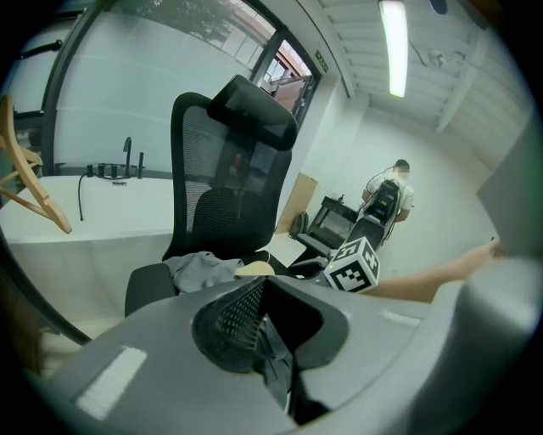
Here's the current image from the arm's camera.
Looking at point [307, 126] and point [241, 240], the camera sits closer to point [241, 240].
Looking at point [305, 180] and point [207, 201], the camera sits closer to point [207, 201].
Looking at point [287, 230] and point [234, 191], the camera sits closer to point [234, 191].
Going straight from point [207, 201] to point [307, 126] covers 183.8 cm.
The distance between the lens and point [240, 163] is 44.8 cm.
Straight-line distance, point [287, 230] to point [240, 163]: 184.3 cm.
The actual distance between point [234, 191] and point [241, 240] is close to 21.7 cm.
